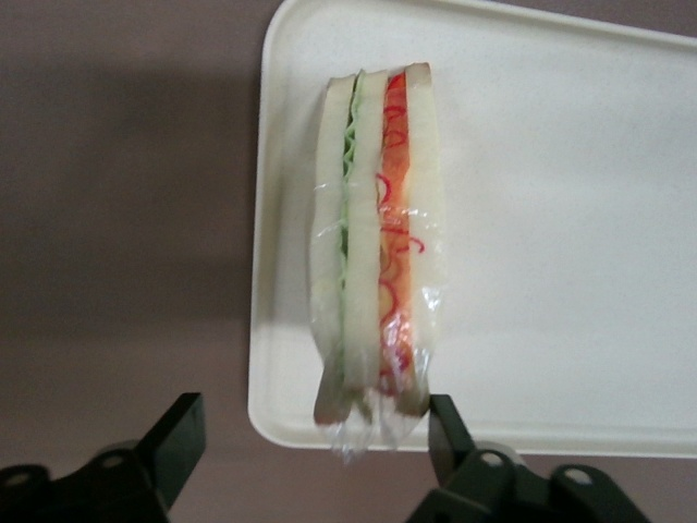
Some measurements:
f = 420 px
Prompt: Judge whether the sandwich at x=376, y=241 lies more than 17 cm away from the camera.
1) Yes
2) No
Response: 2

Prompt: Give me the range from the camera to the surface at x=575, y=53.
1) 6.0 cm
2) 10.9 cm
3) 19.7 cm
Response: 3

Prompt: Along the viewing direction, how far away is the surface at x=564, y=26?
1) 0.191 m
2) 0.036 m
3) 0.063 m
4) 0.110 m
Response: 1

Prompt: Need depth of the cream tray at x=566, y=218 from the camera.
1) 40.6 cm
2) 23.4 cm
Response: 2

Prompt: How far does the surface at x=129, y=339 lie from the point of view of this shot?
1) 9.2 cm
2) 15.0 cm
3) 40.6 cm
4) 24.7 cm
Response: 4

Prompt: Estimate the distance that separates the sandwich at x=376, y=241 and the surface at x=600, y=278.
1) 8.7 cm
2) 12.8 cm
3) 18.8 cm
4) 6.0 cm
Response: 3

